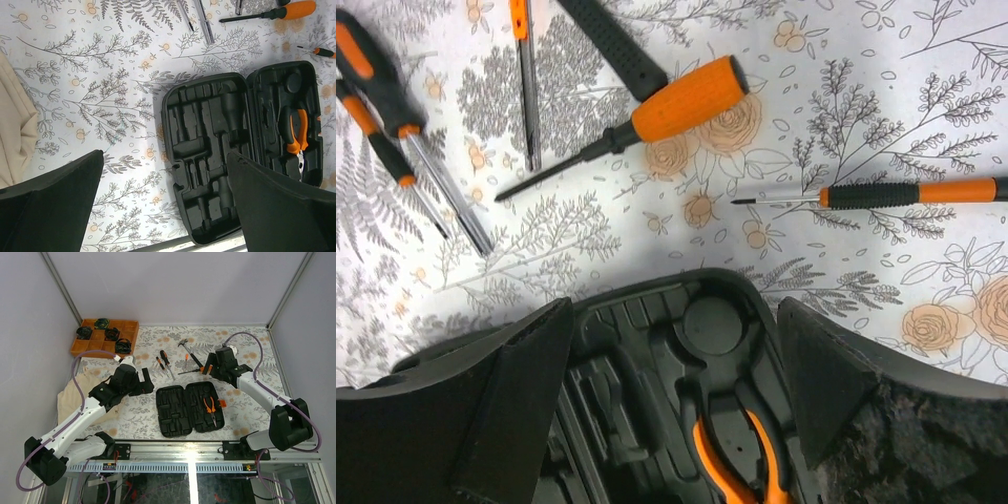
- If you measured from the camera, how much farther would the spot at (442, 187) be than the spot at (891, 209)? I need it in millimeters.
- 74 millimetres
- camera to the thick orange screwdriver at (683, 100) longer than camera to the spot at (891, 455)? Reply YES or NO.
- YES
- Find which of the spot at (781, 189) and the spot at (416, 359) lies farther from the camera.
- The spot at (416, 359)
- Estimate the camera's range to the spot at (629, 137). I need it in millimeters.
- 237 millimetres
